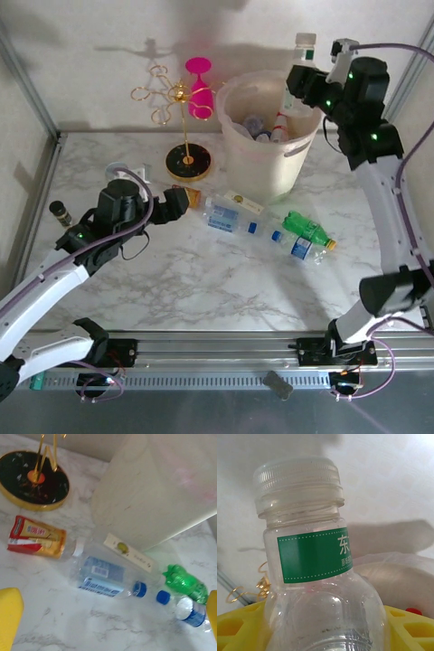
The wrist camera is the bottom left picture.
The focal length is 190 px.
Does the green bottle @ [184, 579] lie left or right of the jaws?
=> right
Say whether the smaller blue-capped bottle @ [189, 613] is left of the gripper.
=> no
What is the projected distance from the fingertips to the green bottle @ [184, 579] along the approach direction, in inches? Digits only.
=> 11.2
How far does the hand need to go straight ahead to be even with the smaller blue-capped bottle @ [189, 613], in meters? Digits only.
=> 0.219
